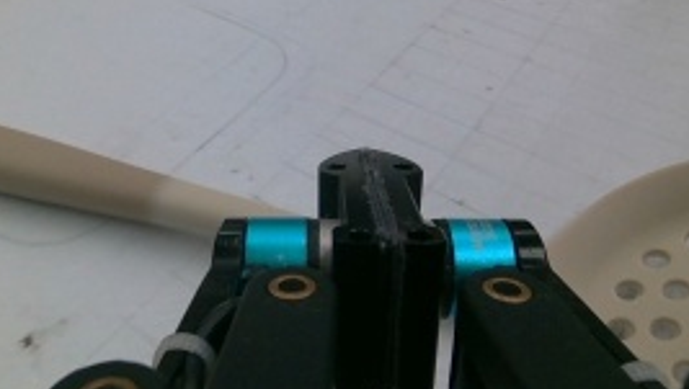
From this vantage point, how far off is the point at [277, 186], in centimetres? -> About 19.6 centimetres
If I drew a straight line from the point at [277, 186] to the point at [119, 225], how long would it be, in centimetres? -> About 5.4 centimetres
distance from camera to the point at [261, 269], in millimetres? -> About 74 millimetres
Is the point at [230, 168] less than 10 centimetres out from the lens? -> No
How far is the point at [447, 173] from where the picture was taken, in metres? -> About 0.206 metres
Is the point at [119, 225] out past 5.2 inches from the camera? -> Yes
